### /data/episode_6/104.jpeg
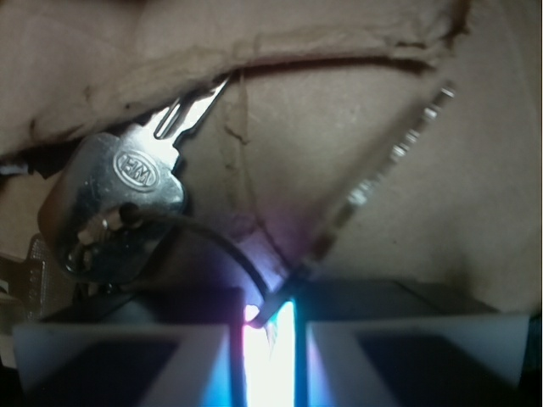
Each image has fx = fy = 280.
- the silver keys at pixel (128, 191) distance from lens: 6 cm.
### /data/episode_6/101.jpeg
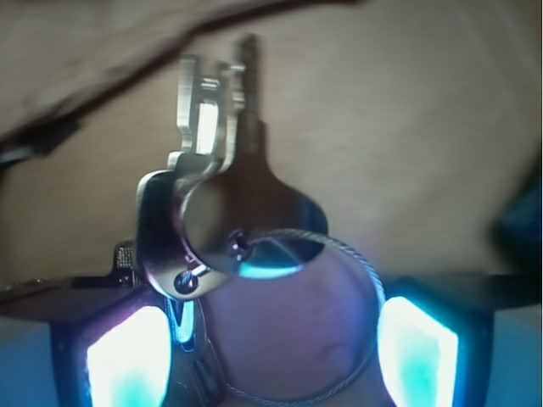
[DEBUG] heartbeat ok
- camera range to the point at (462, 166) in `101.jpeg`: 6 cm.
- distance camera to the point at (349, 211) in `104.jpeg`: 5 cm.
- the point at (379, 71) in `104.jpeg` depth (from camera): 5 cm.
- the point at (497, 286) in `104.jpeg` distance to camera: 6 cm.
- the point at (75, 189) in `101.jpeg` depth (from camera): 6 cm.
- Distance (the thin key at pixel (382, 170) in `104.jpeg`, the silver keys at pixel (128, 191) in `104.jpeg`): 5 cm.
